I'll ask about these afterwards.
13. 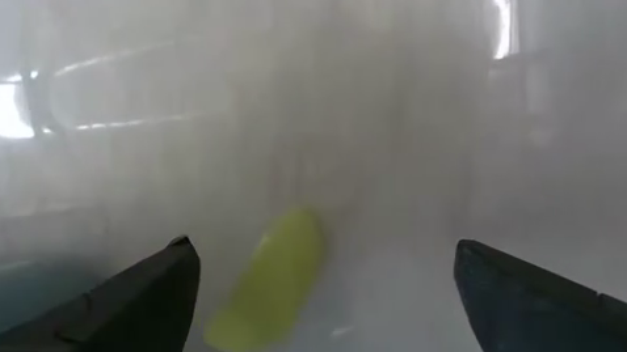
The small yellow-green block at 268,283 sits 5.5 inches from the camera.
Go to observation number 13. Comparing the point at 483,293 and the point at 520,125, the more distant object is the point at 520,125.
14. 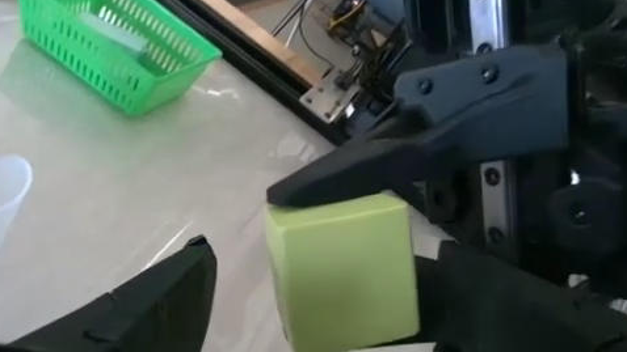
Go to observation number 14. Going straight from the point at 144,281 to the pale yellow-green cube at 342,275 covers 1.7 inches.
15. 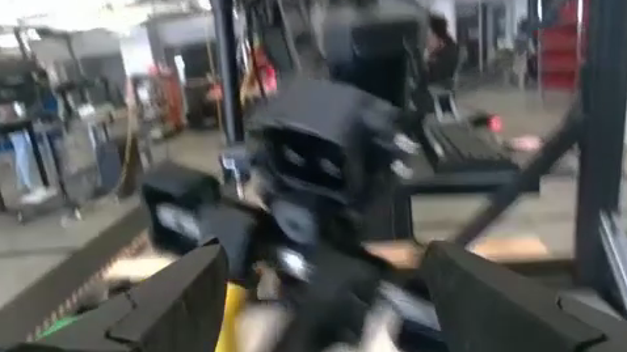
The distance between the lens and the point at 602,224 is 20.6 inches.
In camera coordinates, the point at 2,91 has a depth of 151.5 inches.
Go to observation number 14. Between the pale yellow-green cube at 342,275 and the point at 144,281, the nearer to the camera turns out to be the point at 144,281.
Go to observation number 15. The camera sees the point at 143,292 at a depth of 2.9 inches.
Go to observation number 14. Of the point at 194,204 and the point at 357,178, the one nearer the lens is the point at 357,178.
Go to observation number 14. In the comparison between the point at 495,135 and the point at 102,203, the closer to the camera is the point at 495,135.
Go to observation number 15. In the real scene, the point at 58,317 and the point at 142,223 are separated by 54.3 inches, point to point.
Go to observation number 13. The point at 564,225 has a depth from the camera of 4.8 inches.
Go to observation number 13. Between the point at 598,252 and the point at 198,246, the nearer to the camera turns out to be the point at 598,252.
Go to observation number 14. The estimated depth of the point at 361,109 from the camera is 21.0 inches.
